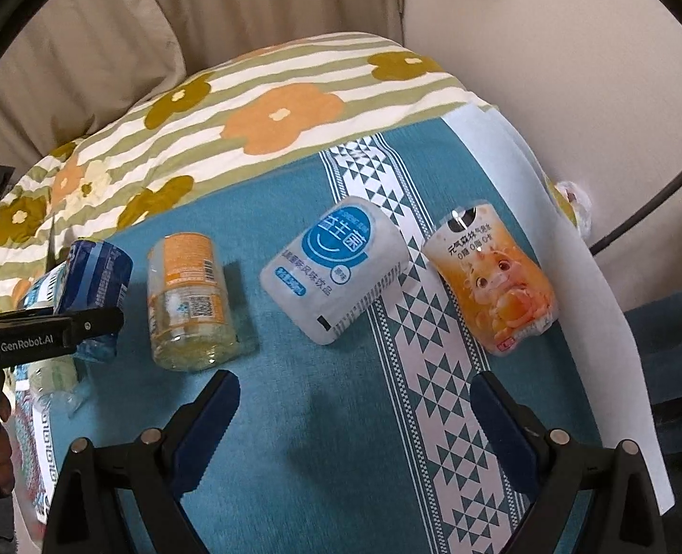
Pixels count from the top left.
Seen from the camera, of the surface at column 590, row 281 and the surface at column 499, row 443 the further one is the surface at column 590, row 281.
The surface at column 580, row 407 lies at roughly 13.8 cm from the camera.
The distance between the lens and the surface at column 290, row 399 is 17.8 cm.
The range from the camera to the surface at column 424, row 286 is 20.1 cm.
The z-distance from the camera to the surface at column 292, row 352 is 19.1 cm.
